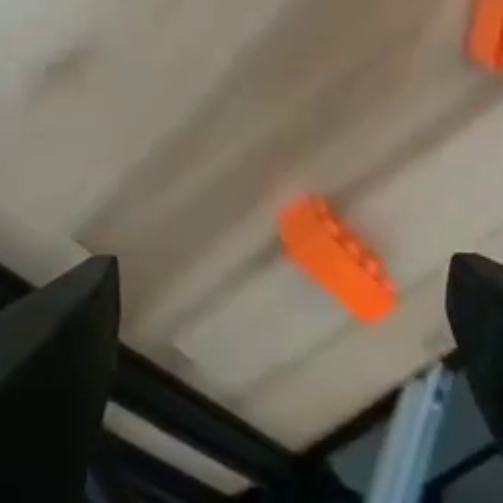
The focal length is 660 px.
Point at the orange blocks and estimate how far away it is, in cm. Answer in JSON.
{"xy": [338, 255], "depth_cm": 29.9}
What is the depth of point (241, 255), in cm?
32.7
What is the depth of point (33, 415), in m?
0.071
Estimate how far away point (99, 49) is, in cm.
25.9
